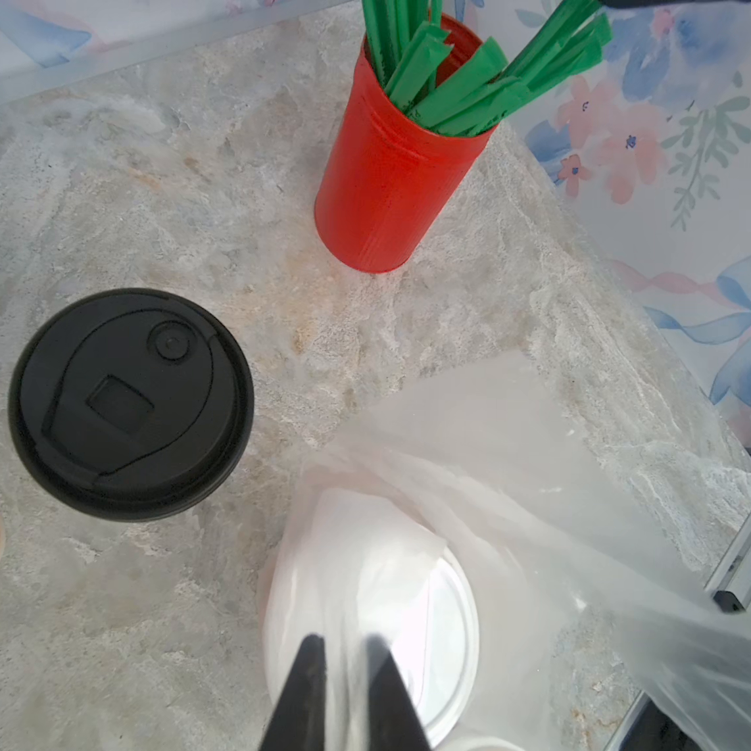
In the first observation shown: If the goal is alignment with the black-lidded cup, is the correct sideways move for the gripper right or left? left
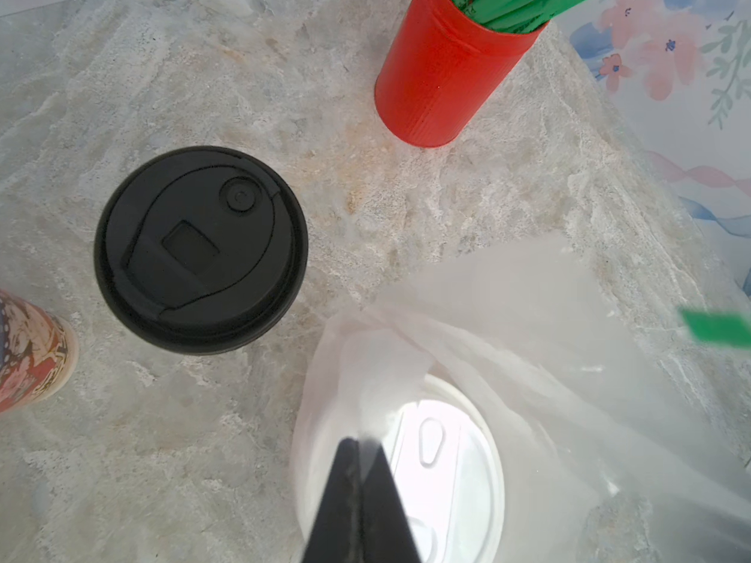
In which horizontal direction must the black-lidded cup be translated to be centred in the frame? right
